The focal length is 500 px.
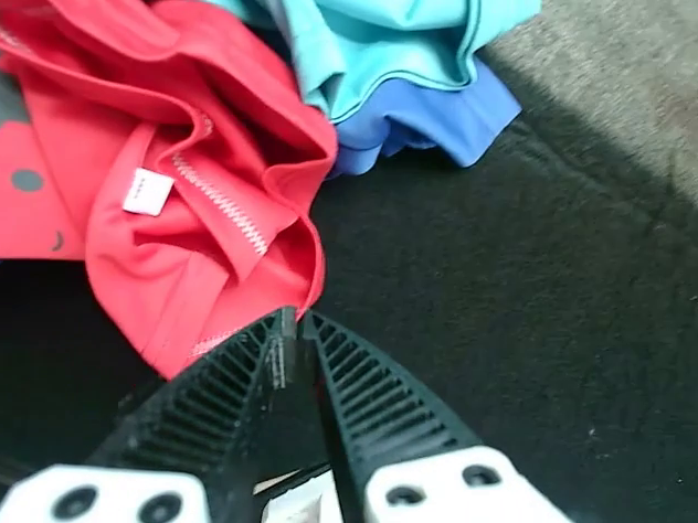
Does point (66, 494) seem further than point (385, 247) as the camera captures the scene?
No

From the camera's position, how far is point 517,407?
0.284 metres

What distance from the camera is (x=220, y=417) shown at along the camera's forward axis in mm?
92

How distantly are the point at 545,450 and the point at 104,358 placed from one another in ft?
0.833

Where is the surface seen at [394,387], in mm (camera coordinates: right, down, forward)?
(9, 26, 103)

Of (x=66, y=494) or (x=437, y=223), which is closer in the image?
(x=66, y=494)

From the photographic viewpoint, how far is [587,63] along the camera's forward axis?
24.7 centimetres

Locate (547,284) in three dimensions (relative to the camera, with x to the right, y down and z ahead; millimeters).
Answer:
(106, 12, 267)

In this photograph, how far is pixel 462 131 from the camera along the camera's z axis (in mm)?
244

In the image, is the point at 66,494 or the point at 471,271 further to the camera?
the point at 471,271

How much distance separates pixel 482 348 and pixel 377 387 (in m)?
0.186

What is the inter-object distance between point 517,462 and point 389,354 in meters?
0.101

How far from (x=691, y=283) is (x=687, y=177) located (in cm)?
5.6

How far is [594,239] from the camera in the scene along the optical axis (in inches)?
10.32

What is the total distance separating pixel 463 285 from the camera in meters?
0.268

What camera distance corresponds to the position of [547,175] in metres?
0.256

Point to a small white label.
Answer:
[147,191]

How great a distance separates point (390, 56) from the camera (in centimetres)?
22.1
